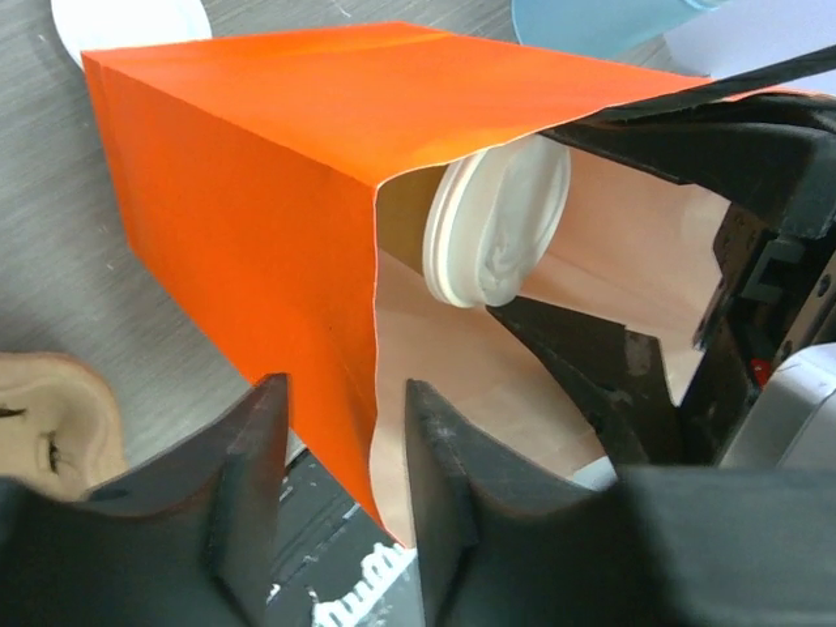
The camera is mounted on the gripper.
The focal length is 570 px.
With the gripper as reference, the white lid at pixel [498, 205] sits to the right.
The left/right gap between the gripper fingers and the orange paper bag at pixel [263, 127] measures 2.2 centimeters left.
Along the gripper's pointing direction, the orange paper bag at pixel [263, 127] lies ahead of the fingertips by 5.5 centimeters.
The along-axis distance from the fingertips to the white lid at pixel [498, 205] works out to 9.7 centimeters.
